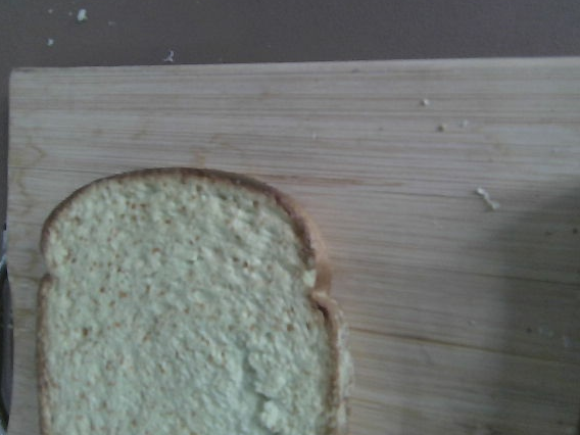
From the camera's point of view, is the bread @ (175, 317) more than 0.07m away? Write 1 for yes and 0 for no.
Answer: 1
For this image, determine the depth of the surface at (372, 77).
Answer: Estimated at 0.146m.
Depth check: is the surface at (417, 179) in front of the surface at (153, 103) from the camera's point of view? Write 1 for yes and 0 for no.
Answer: 1
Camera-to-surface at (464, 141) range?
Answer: The depth is 0.137m.
